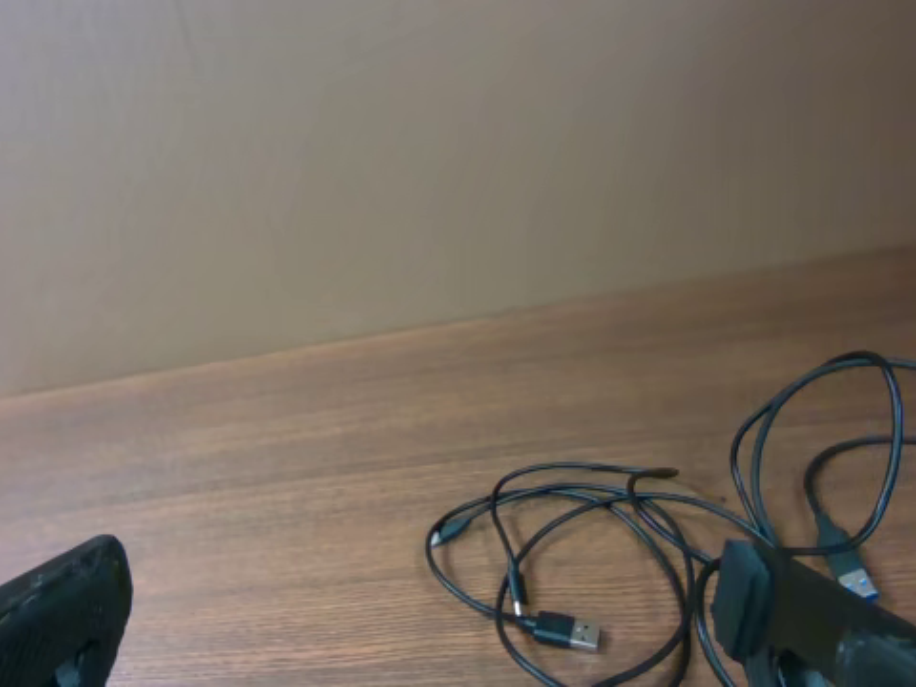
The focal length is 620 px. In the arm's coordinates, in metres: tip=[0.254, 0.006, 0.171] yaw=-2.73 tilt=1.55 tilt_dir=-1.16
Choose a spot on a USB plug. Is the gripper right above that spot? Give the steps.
USB plug: pixel (569, 630)
Spot straight below the gripper: below the image
Error right in the image ≈ 0.027 m
Error up in the image ≈ 0.128 m
Image right, in the arm's axes = (cos(yaw), sin(yaw)) = (cos(-2.73), sin(-2.73)) = (-0.916, -0.400)
Image up, in the arm's axes = (-sin(yaw), cos(yaw)) = (0.400, -0.916)
Move = error right · image right + error up · image up = 0.027 · (-0.916, -0.400) + 0.128 · (0.400, -0.916) = (0.026, -0.128) m
New position = tip + move = (0.254, 0.006) + (0.026, -0.128) = (0.280, -0.122) m
Length of the move = √(0.026² + (-0.128)²) = 0.131 m
Lined up (within 0.02 m)? 0.131 ≥ 0.02, so no
